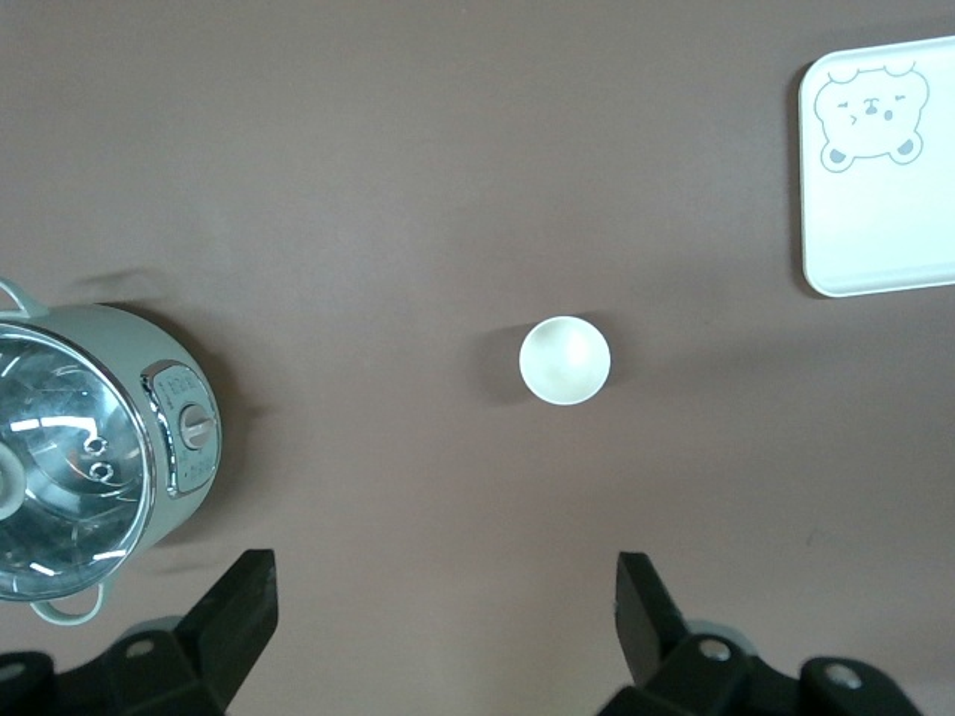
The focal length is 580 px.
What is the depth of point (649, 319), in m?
0.571
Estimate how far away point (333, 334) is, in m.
0.579
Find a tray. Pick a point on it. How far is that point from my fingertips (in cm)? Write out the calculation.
Where the fingertips would meet: at (446, 583), depth ≈ 16.4 cm
Tray: at (876, 105), depth ≈ 53.4 cm
Ahead = object depth − fingertip depth = 53.4 − 16.4 = 37.0 cm
Right of the fingertips ≈ 37.8 cm
Down from the fingertips ≈ -30.4 cm
Distance = √(ahead² + right² + down²) = √(37.0² + 37.8² + (-30.4)²) = 61.0 cm
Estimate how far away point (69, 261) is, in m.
0.572
